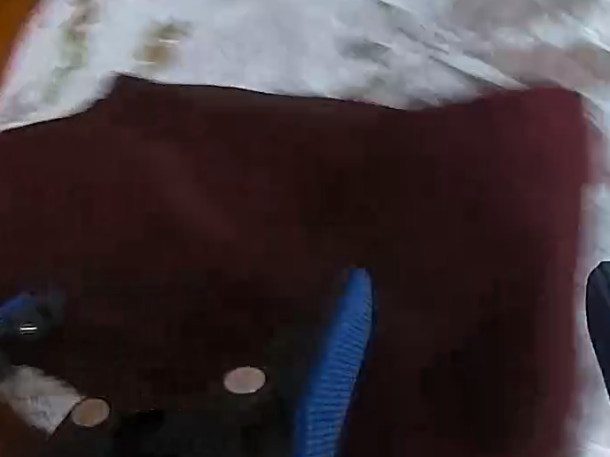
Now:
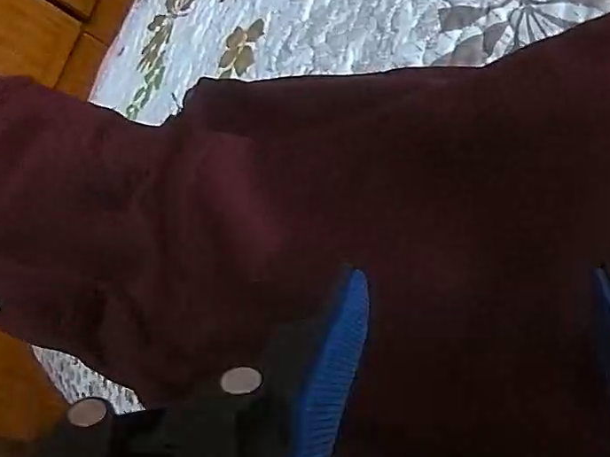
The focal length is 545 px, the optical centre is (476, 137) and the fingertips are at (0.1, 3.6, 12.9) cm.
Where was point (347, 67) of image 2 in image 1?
[257, 83]
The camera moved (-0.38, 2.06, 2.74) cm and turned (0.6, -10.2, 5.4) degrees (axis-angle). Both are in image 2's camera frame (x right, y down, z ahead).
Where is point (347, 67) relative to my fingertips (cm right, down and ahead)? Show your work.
In image 1: (257, 83)
Lens distortion: large, but it has little effect on this depth
Corrected for the turn = (257, 83) rotated by (-0.6, 10.2, -5.4) degrees = (360, 107)
Parallax in y = 107 - 67 = 40 px
Pixels from centre = 107 - 137 = -30 px
Depth = (focal length * move down - pixels from centre * move ahead) / parallax = (545 * 2.06 - (-30) * 2.74) / 40 = (1122.7 - (-82.2)) / 40 = 1204.9 / 40 = 30.1 cm
Right of the camera ≈ -7.3 cm
Down from the camera ≈ -3.9 cm
From the fingertips = (right, down, depth) - fingertips = (-7.3, -3.9, 30.1) - (0.1, 3.6, 12.9) = (-7.4, -7.5, 17.2) cm
If I closed now, would that point be between the fingertips? no
